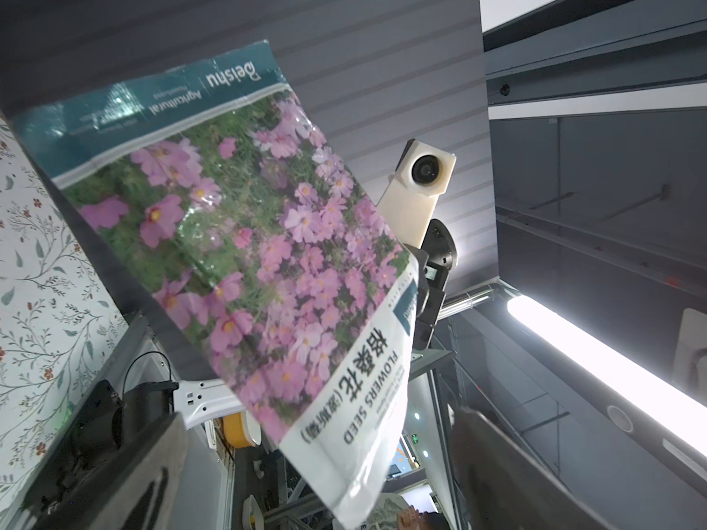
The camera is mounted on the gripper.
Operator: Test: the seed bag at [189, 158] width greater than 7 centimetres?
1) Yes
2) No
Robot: 1
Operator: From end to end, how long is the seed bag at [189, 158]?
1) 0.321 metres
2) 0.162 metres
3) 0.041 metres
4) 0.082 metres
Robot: 2
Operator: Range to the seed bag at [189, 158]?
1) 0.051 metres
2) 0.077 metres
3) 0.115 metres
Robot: 3
